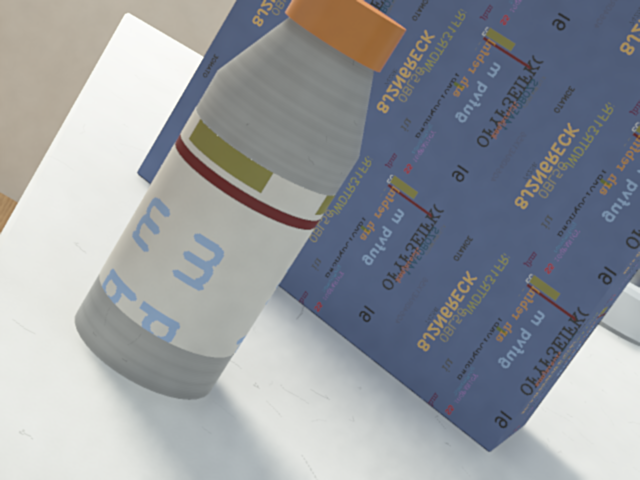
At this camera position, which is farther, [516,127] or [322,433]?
[516,127]

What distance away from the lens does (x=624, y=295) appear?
30.00 inches

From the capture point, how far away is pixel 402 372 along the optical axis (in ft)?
1.350

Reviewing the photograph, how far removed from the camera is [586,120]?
0.383 meters

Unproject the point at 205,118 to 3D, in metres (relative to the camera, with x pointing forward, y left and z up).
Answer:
(0.279, 0.030, 0.032)

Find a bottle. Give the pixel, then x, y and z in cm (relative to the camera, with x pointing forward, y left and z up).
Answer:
(237, 198), at (27.4, 2.1, 1.1)

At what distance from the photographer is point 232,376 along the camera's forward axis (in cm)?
32.9

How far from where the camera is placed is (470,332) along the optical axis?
40.1cm

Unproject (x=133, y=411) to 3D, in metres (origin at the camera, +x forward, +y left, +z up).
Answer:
(0.274, 0.048, -0.044)

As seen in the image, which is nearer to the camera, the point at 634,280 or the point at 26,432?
the point at 26,432

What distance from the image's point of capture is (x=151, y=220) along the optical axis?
284 millimetres

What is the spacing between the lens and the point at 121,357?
287mm

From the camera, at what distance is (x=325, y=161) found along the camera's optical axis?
0.906ft

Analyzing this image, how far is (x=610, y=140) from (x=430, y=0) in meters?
0.087

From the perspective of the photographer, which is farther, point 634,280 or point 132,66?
point 634,280

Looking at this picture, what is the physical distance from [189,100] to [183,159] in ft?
0.564

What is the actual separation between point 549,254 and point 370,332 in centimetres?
7.6

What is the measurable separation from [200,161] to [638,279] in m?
0.581
